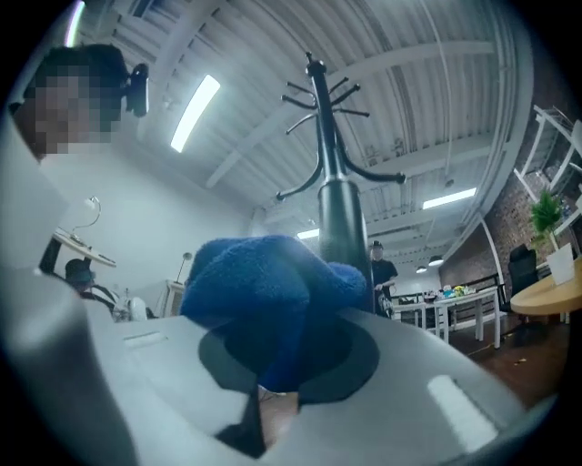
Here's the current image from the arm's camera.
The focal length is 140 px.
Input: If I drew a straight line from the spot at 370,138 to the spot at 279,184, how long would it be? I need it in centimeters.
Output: 189.4 cm
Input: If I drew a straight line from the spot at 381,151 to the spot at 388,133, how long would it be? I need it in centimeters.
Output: 33.1 cm
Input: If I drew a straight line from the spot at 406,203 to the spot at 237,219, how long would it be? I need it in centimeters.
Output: 412.8 cm
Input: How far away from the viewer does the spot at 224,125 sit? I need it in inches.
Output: 67.8 in
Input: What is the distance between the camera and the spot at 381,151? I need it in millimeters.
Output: 1840 mm
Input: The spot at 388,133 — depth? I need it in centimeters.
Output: 155.1 cm
